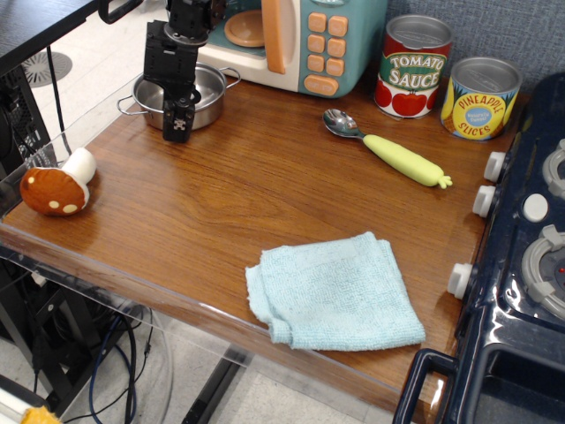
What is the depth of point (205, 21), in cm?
47.8
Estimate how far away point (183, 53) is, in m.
0.489
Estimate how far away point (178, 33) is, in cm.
48.0
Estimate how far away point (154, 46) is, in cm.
48.0
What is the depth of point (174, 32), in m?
0.481
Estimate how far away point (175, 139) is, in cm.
54.4
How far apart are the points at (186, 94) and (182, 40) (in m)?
0.049
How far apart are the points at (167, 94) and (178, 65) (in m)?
0.073
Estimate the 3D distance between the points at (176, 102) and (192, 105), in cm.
2.9
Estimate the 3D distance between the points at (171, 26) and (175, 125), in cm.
8.9
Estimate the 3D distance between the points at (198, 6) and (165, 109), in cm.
9.9
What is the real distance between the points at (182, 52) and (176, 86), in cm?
3.3
